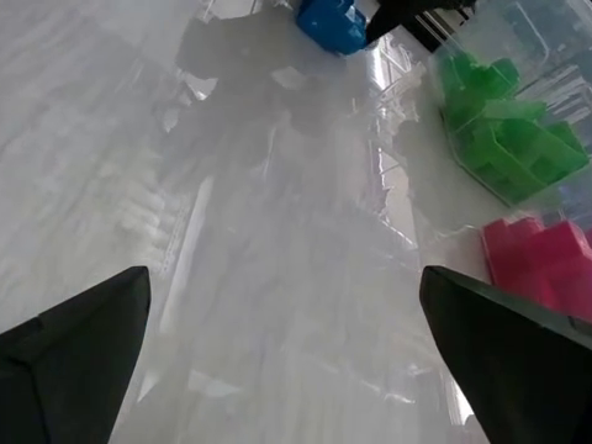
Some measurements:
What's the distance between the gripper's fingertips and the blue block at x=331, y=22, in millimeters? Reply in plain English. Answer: The blue block at x=331, y=22 is located 304 millimeters from the end effector's fingertips.
